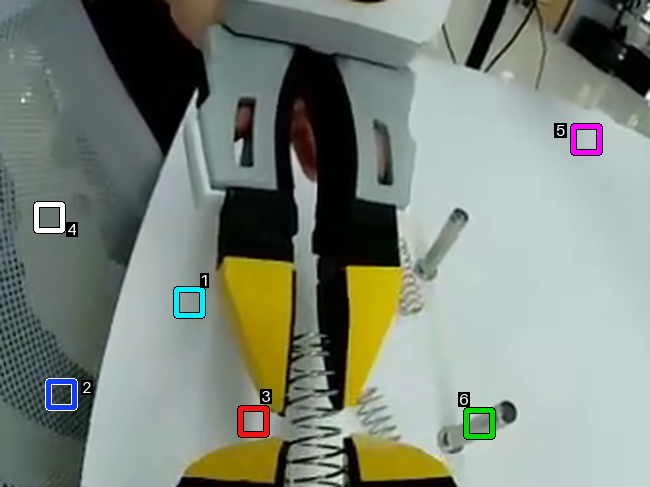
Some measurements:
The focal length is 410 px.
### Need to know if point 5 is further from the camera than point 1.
yep

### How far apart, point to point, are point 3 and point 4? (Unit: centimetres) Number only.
16.2

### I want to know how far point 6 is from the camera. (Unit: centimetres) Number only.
17.5

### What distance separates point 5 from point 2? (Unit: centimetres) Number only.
66.4

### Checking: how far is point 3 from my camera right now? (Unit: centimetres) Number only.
19.5

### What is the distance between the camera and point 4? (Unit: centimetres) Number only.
19.9

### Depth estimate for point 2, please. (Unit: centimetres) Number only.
19.1

